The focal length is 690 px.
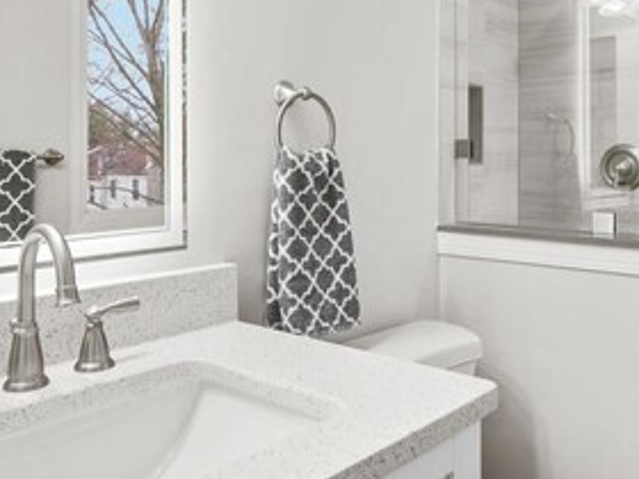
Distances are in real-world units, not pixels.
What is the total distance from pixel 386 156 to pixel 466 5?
1.78 ft

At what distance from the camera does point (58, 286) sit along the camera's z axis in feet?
3.09

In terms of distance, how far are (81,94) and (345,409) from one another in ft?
2.23

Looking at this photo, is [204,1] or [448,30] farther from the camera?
[448,30]

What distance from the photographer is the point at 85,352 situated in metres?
1.09

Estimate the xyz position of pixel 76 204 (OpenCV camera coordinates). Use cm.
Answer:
(-40, -6, 119)

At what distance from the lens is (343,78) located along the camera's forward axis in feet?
5.27

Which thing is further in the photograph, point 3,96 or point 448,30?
point 448,30

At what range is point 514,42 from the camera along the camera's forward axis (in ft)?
6.04

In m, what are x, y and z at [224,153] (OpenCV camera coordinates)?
(-0.18, -0.17, 1.37)

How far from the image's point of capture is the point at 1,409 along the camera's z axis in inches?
37.1

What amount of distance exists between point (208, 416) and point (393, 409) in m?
0.33

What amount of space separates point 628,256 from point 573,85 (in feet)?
1.52

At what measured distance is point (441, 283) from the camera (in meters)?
1.94

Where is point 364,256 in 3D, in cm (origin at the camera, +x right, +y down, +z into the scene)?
(12, 4, 171)

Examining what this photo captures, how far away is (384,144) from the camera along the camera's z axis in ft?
5.71

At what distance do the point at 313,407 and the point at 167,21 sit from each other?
74cm

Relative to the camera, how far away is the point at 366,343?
163 cm

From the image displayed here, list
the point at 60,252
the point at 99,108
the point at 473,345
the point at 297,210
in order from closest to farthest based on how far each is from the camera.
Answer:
the point at 60,252
the point at 99,108
the point at 297,210
the point at 473,345

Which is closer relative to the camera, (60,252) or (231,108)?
(60,252)

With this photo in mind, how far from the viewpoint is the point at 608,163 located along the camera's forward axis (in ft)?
5.39

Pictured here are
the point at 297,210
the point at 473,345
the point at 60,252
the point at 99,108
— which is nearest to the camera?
the point at 60,252

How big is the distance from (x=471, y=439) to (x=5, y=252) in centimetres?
75
